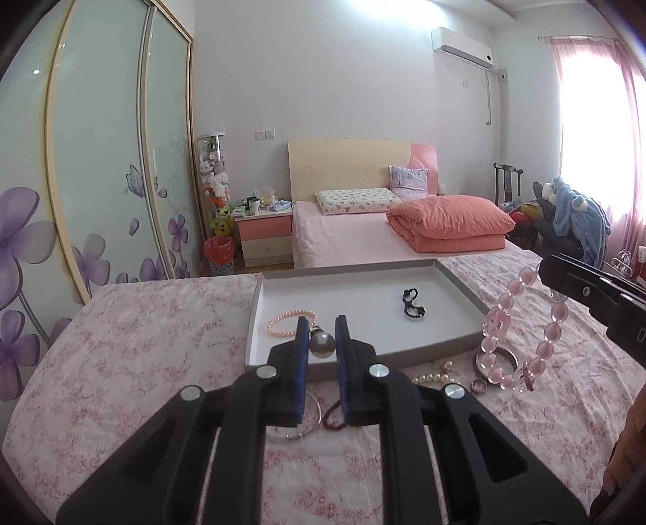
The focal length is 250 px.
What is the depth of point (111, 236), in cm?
86.1
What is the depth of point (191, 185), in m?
1.896
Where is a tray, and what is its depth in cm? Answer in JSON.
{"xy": [366, 294], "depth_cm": 40.1}
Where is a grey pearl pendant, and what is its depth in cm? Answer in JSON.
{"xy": [321, 343], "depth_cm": 12.0}
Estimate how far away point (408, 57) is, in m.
1.761
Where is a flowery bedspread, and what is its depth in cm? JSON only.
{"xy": [142, 341], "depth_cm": 29.1}
